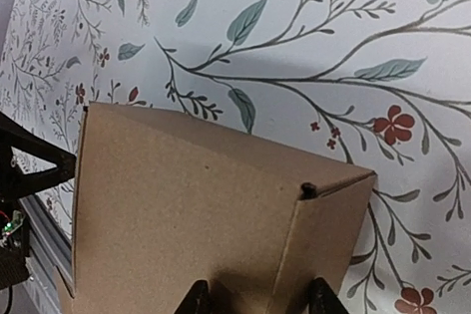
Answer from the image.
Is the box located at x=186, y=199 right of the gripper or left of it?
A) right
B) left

B

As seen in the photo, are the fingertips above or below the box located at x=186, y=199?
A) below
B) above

A

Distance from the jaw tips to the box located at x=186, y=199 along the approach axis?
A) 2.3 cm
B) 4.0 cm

A

